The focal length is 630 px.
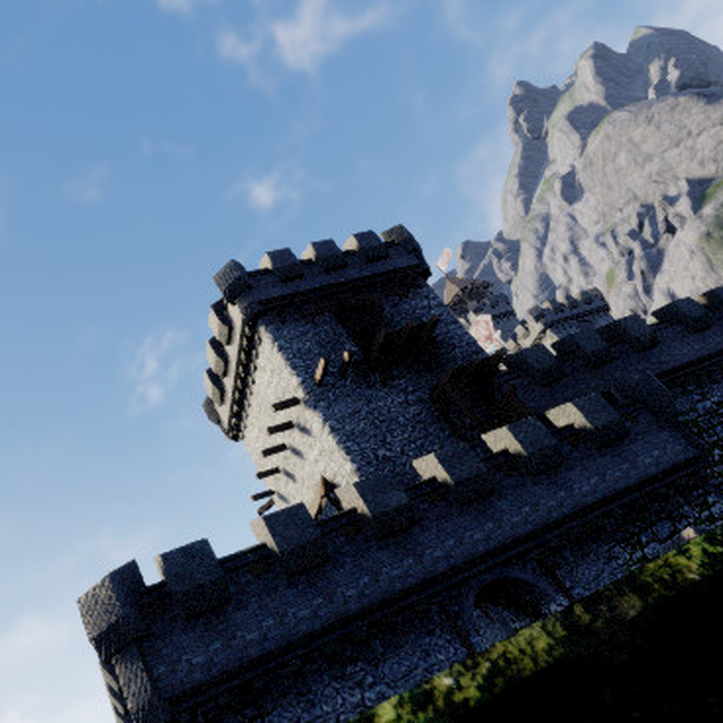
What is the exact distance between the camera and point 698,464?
23451mm

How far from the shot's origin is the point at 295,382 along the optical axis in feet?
93.1

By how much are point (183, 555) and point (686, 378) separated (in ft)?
83.9

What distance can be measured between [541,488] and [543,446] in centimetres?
137

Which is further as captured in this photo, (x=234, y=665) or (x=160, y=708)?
(x=234, y=665)

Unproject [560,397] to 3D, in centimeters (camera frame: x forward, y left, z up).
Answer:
(2805, -815, -175)

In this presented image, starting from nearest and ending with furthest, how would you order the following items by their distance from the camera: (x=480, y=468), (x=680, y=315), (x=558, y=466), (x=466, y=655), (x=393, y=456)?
(x=466, y=655) → (x=480, y=468) → (x=558, y=466) → (x=393, y=456) → (x=680, y=315)

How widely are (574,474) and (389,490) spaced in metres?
6.75

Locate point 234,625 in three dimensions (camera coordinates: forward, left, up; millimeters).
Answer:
(15114, 3269, -6812)

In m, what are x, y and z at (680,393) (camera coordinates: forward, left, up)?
(30.89, -14.07, -1.76)

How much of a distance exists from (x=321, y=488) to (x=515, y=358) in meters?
10.2

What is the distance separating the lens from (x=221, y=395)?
35.5 meters

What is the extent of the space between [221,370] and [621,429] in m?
20.0

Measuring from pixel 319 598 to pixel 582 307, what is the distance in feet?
241

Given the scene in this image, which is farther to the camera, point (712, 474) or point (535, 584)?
point (712, 474)

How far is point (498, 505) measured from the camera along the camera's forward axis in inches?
784

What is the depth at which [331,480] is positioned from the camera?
27.6 metres

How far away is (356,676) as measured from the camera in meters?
15.6

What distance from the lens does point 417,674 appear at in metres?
16.0

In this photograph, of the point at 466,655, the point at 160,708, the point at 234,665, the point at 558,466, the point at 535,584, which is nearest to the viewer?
the point at 160,708

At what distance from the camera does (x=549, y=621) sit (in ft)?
2.70

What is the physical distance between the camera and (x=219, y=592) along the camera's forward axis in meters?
15.2

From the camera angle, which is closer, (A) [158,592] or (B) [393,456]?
(A) [158,592]
